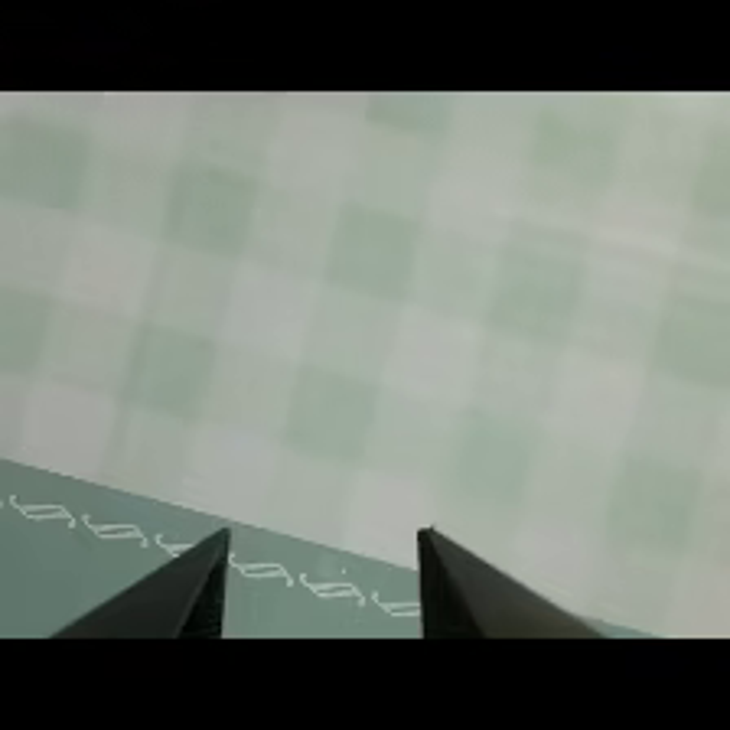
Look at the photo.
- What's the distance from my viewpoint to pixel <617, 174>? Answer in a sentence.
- Judging by eye, pixel <617, 174> is 34.2 centimeters from the camera.
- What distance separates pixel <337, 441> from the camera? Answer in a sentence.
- The depth of pixel <337, 441> is 35.0 centimeters.
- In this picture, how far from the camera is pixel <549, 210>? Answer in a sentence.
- The estimated depth of pixel <549, 210> from the camera is 34.3 centimeters.
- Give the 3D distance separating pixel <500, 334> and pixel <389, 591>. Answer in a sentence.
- Pixel <500, 334> and pixel <389, 591> are 13.1 centimeters apart.
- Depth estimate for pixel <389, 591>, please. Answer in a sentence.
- In camera coordinates, pixel <389, 591> has a depth of 35.2 centimeters.
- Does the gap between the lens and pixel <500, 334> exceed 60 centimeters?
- No
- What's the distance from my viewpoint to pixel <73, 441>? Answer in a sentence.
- The estimated depth of pixel <73, 441> from the camera is 34.7 centimeters.
